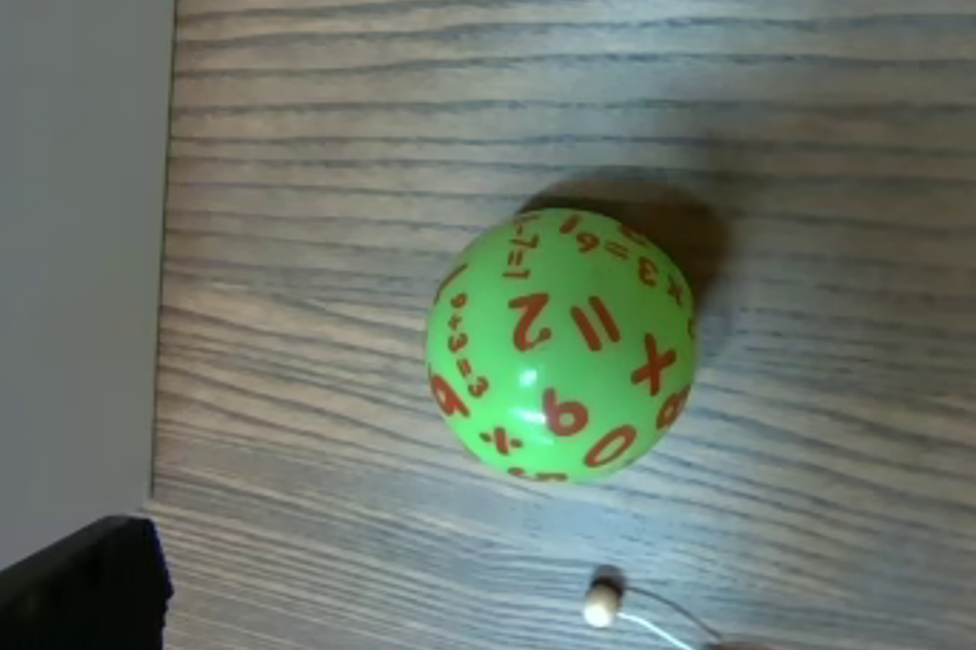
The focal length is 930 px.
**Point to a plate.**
This image doesn't seem to have a plate in it.

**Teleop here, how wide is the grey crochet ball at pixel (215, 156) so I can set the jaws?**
I can't see the grey crochet ball here.

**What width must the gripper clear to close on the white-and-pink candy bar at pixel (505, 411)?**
This image doesn't seem to have a white-and-pink candy bar in it.

